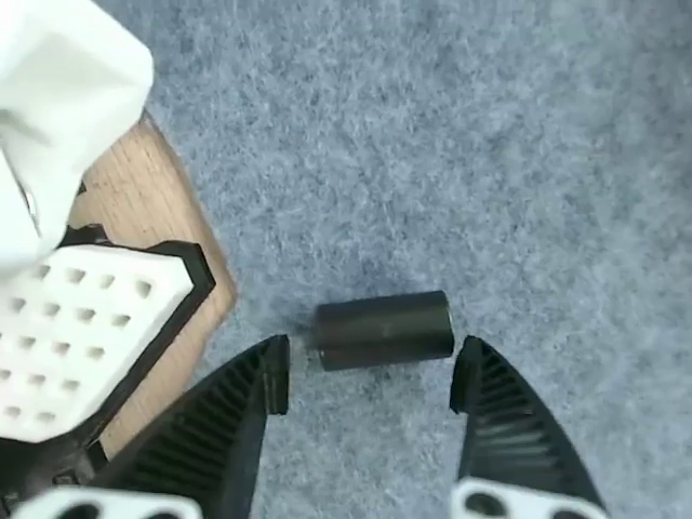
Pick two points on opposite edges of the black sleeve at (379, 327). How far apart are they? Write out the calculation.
Real size ~ 1.7 cm
Opposite edges: (376, 298), (383, 364)
Size in pixels = sqrt((383 - 376)**2 + (364 - 298)**2) = 66 px
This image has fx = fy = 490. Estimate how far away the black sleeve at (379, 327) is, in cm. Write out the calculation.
Depth = focal length * real size / size in pixels = 490 * 1.7 / 66 = 12.6 cm
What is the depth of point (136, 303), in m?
0.12
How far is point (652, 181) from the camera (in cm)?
13.1
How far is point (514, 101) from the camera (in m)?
0.13
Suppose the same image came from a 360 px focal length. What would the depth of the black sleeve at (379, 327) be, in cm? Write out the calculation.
Depth = focal length * real size / size in pixels = 360 * 1.7 / 66 = 9.3 cm
